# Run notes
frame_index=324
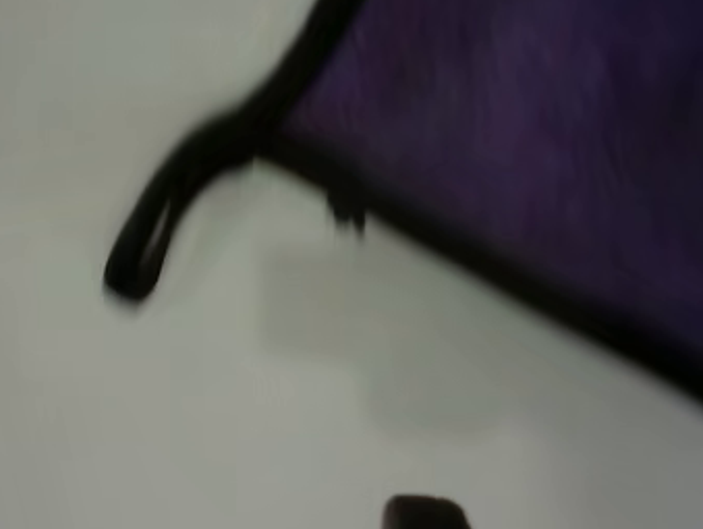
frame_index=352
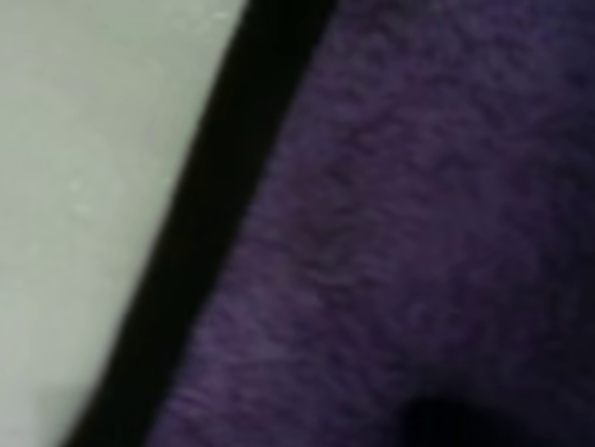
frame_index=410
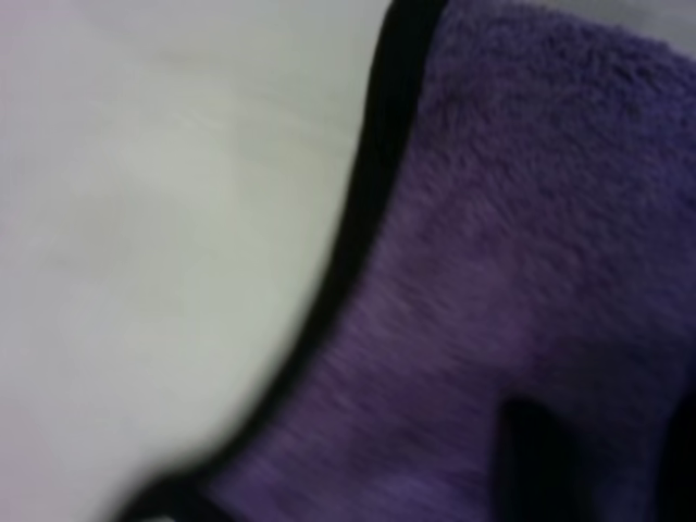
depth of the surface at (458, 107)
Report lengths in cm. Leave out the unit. 12.0
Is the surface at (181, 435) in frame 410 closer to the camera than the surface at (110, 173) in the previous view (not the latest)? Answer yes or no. no
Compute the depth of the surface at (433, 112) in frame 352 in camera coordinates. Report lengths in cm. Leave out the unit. 10.7
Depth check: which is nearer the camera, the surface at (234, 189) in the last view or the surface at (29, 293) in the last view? surface at (234, 189) in the last view
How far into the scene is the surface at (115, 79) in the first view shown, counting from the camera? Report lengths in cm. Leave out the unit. 25.9
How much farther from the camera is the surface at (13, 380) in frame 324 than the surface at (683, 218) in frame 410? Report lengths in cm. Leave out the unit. 15.7
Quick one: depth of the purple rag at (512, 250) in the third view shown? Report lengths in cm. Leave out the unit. 12.2
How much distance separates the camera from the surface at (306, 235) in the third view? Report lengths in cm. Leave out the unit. 13.5
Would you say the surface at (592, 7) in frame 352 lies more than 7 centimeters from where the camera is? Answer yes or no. yes
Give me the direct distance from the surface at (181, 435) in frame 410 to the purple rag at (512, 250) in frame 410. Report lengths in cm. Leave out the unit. 8.9
